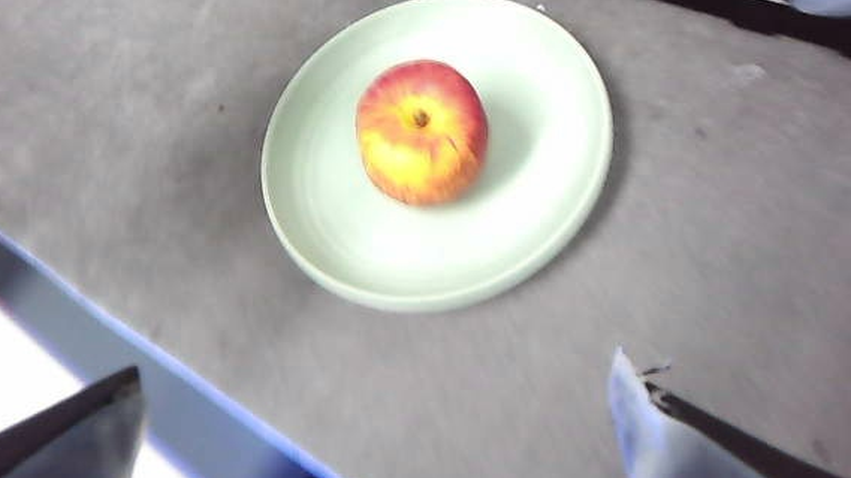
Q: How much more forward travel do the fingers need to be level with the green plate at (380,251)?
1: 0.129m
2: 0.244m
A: 2
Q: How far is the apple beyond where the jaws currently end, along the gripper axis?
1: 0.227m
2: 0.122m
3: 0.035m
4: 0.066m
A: 1
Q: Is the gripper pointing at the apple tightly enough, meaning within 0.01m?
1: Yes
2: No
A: 2
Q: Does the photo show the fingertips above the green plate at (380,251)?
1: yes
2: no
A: 2
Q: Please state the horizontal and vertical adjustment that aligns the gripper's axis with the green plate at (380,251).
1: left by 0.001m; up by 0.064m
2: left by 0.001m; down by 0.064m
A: 2
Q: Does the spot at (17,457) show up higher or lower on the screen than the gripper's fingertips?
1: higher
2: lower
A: 2
